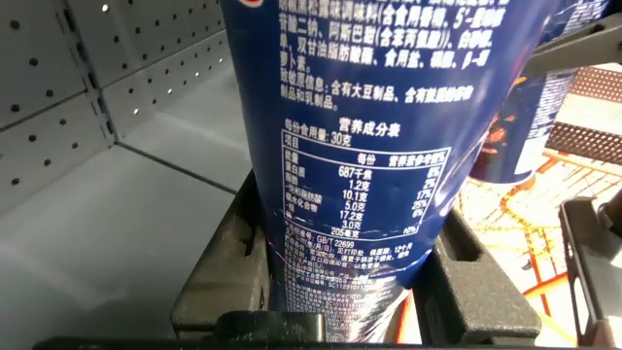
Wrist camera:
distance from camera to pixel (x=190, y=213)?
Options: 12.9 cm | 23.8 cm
23.8 cm
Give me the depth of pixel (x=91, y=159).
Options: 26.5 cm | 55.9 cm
26.5 cm
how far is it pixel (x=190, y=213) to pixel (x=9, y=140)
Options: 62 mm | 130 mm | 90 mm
130 mm
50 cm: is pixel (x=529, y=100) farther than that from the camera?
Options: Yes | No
No
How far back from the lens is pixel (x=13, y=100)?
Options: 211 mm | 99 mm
211 mm
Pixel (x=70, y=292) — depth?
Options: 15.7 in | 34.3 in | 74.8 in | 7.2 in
7.2 in
